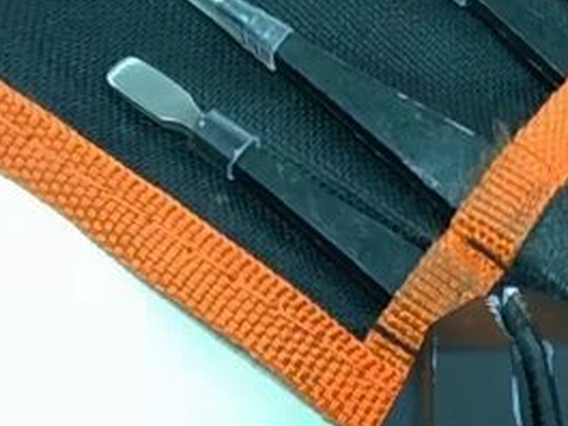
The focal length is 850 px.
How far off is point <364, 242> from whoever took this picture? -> 4 in
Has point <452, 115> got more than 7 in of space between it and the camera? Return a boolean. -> false
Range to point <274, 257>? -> 4 in
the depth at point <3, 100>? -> 4 in
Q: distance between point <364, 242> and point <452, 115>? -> 1 in
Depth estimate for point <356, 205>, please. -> 4 in
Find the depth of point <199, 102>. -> 5 in
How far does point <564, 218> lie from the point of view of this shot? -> 4 in
